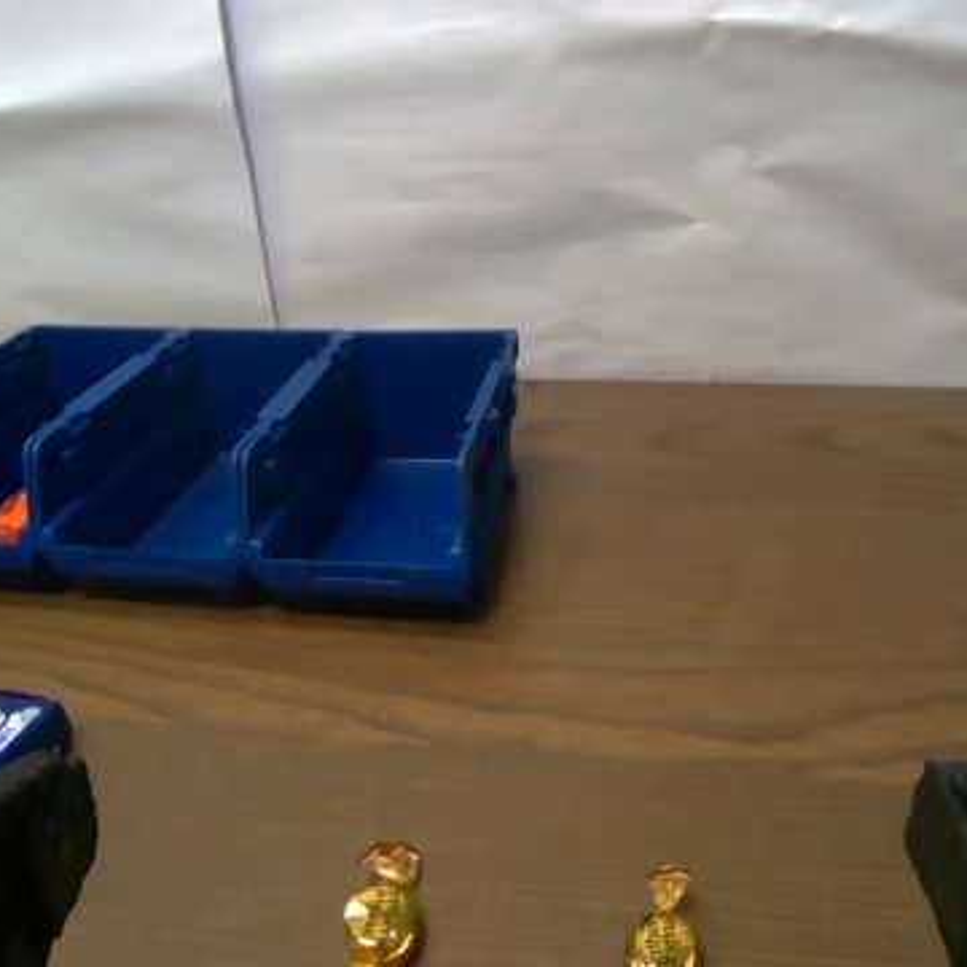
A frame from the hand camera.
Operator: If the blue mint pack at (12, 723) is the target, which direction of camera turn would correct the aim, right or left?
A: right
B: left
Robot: B: left
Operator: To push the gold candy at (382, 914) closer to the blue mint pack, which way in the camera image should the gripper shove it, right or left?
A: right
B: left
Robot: B: left
